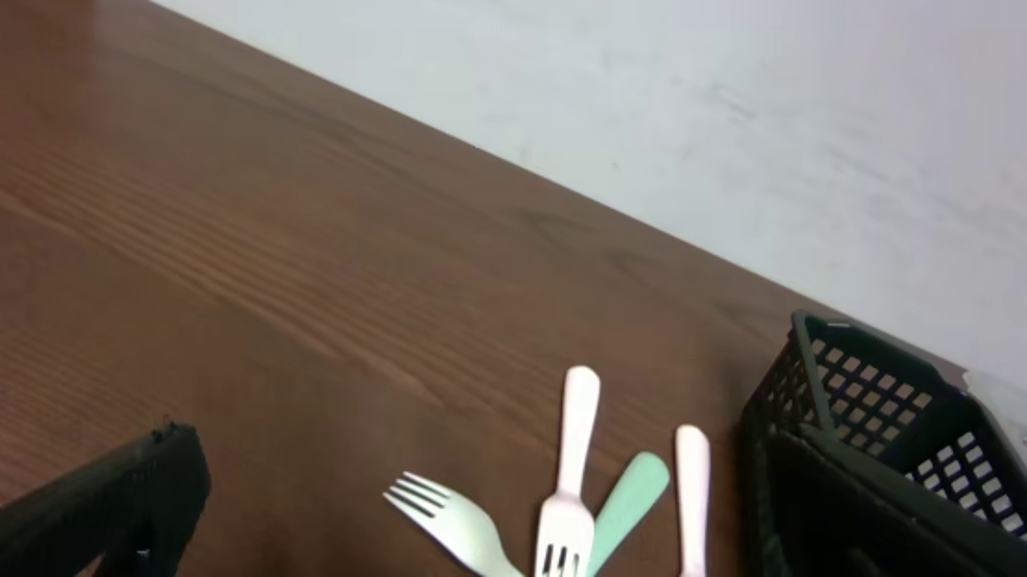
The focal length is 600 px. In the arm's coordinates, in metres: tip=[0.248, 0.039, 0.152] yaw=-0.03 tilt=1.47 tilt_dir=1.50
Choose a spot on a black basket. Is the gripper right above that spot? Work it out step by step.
Black basket: at (848, 383)
Spot straight below the gripper: below the image
Gap right in the image ~ 0.288 m
Gap up in the image ~ 0.209 m
Image right, in the arm's axes = (cos(yaw), sin(yaw)) = (cos(-0.03), sin(-0.03)) = (1.000, -0.030)
Image up, in the arm's axes = (-sin(yaw), cos(yaw)) = (0.030, 1.000)
Move = gap right * image right + gap up * image up = 0.288 * (1.000, -0.030) + 0.209 * (0.030, 1.000) = (0.294, 0.200) m
Target = tip + move = (0.248, 0.039) + (0.294, 0.200) = (0.542, 0.239) m
Length of the move = sqrt(0.294**2 + 0.200**2) = 0.356 m
Lined up (within 0.02 m)? 0.356 >= 0.02, so no
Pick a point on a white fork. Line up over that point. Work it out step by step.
White fork: at (569, 522)
Spot straight below the gripper: below the image
Gap right in the image ~ 0.114 m
Gap up in the image ~ 0.116 m
Image right, in the arm's axes = (cos(yaw), sin(yaw)) = (cos(-0.03), sin(-0.03)) = (1.000, -0.030)
Image up, in the arm's axes = (-sin(yaw), cos(yaw)) = (0.030, 1.000)
Move = gap right * image right + gap up * image up = 0.114 * (1.000, -0.030) + 0.116 * (0.030, 1.000) = (0.117, 0.113) m
Target = tip + move = (0.248, 0.039) + (0.117, 0.113) = (0.365, 0.152) m
Length of the move = sqrt(0.117**2 + 0.113**2) = 0.163 m
Lined up already (within 0.02 m)? 0.163 >= 0.02, so no
